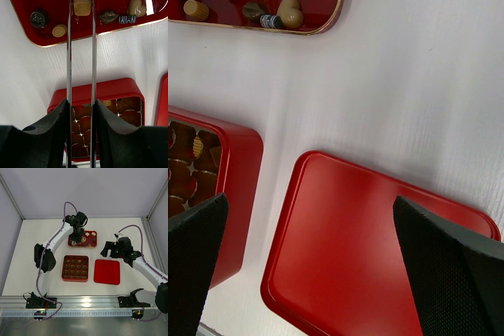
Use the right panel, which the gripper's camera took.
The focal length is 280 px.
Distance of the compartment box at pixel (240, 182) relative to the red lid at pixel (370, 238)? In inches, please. 5.5
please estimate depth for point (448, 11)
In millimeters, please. 223
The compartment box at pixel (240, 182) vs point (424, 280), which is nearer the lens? point (424, 280)
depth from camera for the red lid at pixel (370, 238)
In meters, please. 0.259
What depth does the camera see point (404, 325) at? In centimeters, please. 25.4
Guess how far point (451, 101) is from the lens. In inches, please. 8.9
